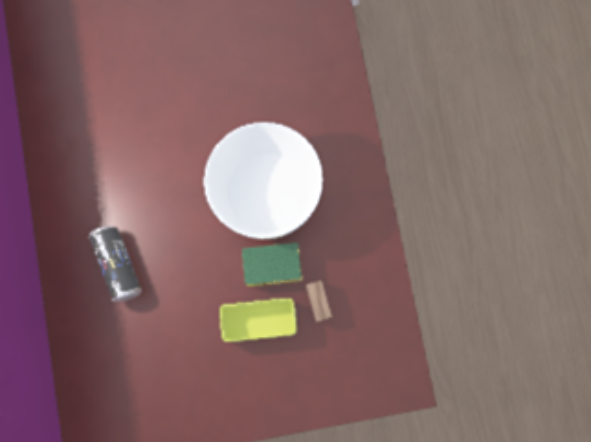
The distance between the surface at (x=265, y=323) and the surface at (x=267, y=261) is 11.8 centimetres.
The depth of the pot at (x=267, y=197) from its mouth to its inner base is 8.7 centimetres.
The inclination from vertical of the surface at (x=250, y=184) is 90°.
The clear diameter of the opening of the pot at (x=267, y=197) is 20.1 centimetres.
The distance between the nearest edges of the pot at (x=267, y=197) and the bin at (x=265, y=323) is 11.1 centimetres.
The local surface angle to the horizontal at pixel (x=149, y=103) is 0°.
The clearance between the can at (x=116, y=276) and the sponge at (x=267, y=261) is 19.2 centimetres.
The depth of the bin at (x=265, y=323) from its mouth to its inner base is 4.0 centimetres.
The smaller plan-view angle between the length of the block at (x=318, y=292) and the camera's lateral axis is 74°.
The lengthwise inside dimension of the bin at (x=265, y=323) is 12.8 centimetres.
